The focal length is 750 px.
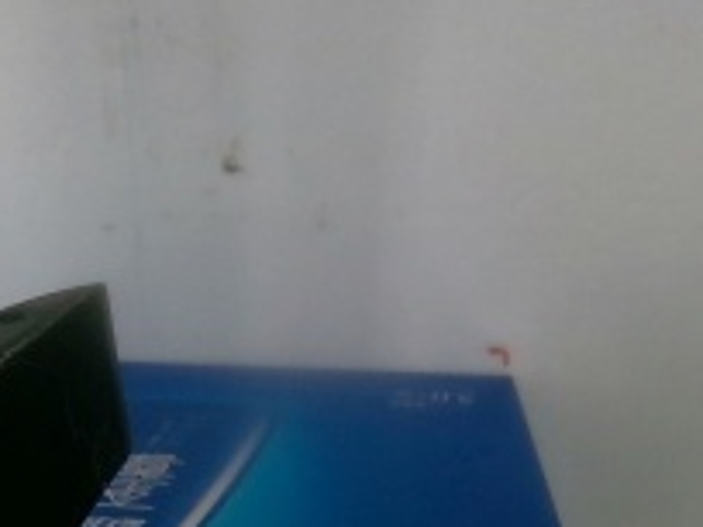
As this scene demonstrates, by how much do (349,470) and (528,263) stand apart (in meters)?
0.122

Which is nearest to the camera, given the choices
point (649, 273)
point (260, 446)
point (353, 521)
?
point (353, 521)

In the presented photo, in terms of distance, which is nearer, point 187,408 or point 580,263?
point 187,408

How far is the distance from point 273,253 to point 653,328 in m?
0.163

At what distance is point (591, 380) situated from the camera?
314 mm

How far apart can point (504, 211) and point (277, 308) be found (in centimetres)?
10.3

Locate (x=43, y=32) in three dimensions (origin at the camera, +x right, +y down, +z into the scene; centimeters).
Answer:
(-11.9, -8.9, 30.3)

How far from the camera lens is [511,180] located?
299 millimetres

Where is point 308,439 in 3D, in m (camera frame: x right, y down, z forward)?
(-0.014, 0.060, 0.255)

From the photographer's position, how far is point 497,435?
0.851 feet

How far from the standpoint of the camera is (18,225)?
321 millimetres

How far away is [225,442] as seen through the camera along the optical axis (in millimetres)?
253

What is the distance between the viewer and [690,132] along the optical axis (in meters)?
0.289

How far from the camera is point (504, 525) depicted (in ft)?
0.663

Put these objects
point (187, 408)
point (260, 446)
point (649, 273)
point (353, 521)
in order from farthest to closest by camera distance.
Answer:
1. point (649, 273)
2. point (187, 408)
3. point (260, 446)
4. point (353, 521)

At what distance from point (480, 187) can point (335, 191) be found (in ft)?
0.192

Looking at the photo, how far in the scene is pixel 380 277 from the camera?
12.30 inches

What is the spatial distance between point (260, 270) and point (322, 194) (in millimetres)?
41

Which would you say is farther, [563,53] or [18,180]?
[18,180]

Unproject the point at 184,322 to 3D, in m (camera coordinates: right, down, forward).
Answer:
(-0.070, 0.025, 0.324)

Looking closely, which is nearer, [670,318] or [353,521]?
[353,521]

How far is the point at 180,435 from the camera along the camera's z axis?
0.259 metres

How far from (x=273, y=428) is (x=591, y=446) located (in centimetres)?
14.6
